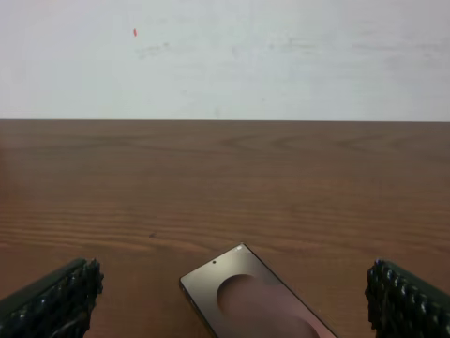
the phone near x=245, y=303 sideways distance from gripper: right: 0.4 in
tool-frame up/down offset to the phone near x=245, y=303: down: 5.8 in
